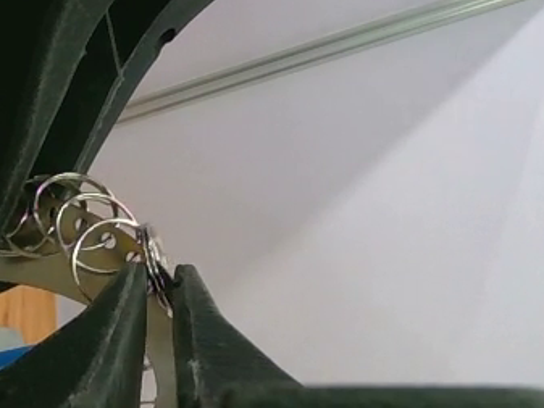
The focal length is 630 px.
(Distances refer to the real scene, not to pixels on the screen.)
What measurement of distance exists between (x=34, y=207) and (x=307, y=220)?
2.642ft

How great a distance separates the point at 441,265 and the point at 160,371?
2.489 feet

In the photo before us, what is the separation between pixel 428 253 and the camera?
88.5cm

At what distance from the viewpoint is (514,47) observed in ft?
3.342

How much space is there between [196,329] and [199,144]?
97.6cm

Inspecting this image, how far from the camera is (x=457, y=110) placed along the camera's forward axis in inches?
38.86

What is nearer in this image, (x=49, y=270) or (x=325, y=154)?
(x=49, y=270)

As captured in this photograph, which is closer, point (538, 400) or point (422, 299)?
point (538, 400)

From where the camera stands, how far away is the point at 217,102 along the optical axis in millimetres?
1099

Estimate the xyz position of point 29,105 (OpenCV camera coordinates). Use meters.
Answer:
(-0.054, -0.022, 0.134)

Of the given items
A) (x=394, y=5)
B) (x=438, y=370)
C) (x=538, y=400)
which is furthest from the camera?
(x=394, y=5)

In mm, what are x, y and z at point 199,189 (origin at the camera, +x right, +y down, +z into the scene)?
(-120, -24, 1016)

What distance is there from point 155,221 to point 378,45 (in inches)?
18.67

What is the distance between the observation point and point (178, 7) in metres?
0.164

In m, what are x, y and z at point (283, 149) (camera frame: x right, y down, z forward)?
(0.015, -0.088, 1.021)

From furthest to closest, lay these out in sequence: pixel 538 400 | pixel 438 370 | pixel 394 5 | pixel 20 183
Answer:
1. pixel 394 5
2. pixel 438 370
3. pixel 20 183
4. pixel 538 400

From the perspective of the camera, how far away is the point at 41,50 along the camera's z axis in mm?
130

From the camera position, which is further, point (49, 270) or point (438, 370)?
point (438, 370)

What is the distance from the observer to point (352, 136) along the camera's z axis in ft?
3.299

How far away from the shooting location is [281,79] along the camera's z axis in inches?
42.97

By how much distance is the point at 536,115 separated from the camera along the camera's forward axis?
95.4 cm

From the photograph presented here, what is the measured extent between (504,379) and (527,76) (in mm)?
459

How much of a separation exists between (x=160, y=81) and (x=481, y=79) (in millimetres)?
518
